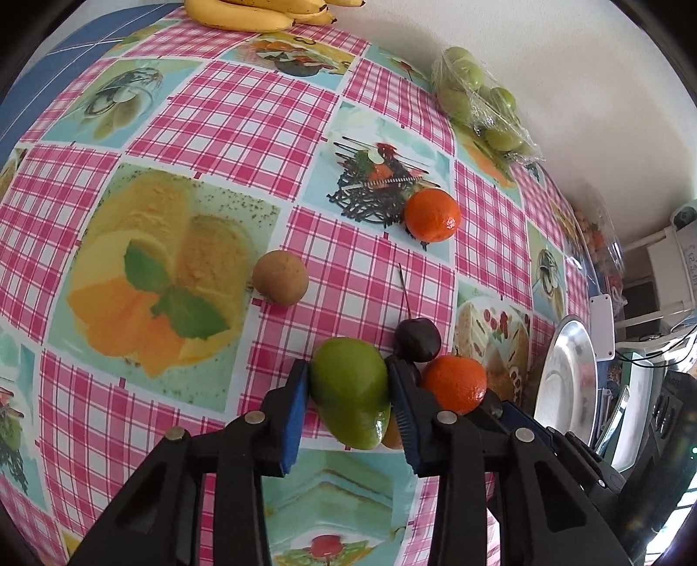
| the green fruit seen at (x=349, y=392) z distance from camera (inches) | 4 |
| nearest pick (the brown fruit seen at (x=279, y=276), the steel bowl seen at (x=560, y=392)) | brown fruit |
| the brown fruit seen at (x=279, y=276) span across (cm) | 3 |
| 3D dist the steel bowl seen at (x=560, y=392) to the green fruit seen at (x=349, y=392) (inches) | 12 |
